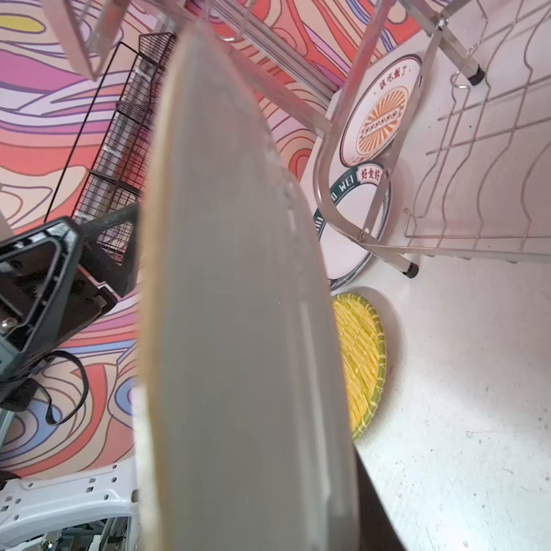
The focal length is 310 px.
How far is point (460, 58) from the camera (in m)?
0.34
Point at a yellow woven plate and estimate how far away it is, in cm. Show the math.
Position in the image: (360, 329)
Edges: (355, 293), (372, 416)
Apparent size = √((372 − 355)² + (416 − 293)²) = 124 px
Physical size ≈ 13.5 cm
Distance = focal length × physical size / apparent size = 310 × 13.5 / 124 = 33.8 cm
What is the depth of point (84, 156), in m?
0.60
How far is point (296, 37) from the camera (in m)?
0.69
